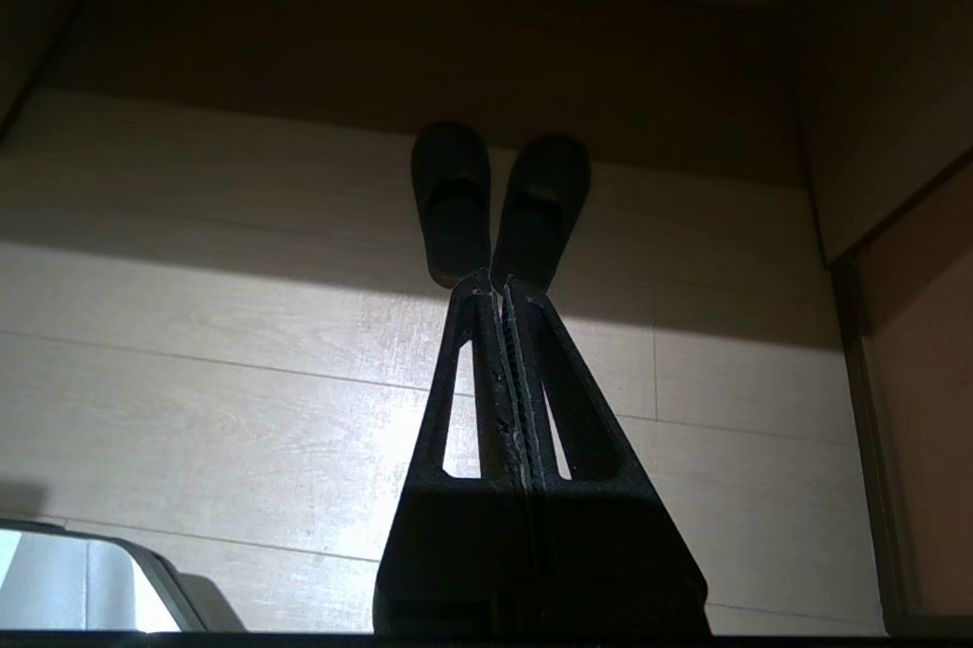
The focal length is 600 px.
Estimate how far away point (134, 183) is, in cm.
81.3
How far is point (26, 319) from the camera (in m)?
0.720
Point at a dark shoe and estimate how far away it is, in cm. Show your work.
Position in the image: (452, 170)
Endpoints: (418, 209), (488, 198)
Size in the image = √((488 − 418)² + (209 − 198)²) = 71 px
True size ≈ 9.6 cm
Depth = focal length × true size / size in the image = 600 × 9.6 / 71 = 81.1 cm
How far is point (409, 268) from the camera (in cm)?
77.9
